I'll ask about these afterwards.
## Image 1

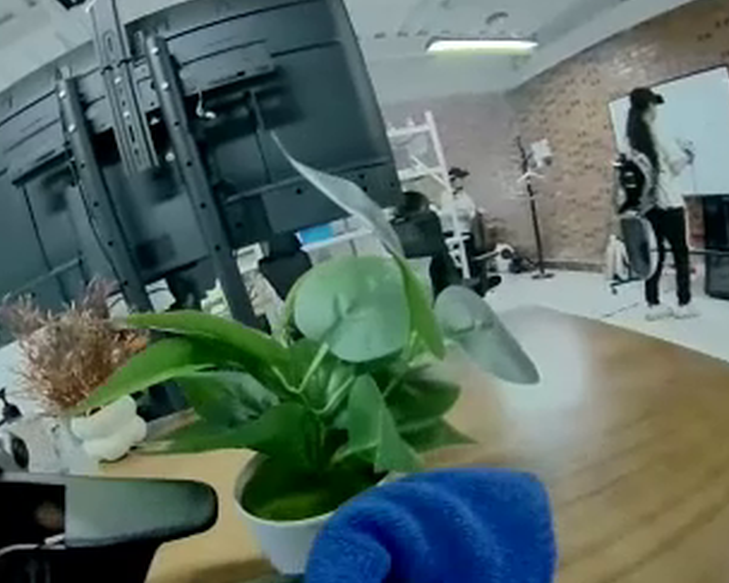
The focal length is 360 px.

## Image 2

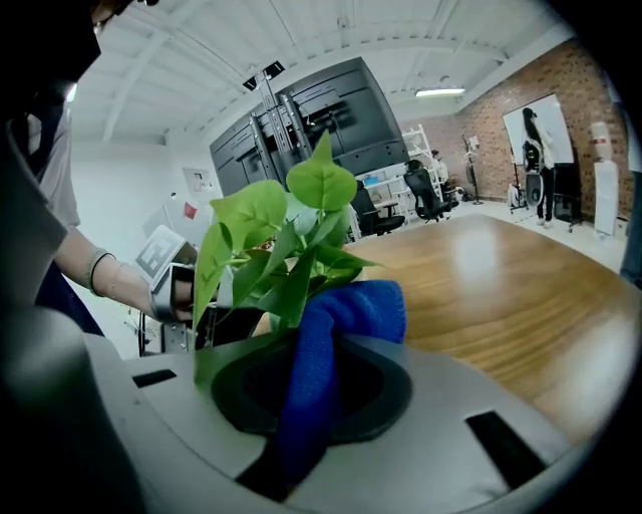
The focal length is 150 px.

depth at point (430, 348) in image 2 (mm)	114
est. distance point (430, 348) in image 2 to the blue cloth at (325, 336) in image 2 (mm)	115
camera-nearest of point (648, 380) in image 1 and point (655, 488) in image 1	point (655, 488) in image 1
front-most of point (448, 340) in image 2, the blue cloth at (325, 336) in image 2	blue cloth at (325, 336) in image 2
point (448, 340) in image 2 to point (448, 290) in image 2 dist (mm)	83
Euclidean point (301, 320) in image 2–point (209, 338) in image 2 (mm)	156
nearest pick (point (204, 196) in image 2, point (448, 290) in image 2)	point (448, 290) in image 2
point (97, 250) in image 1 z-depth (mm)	725
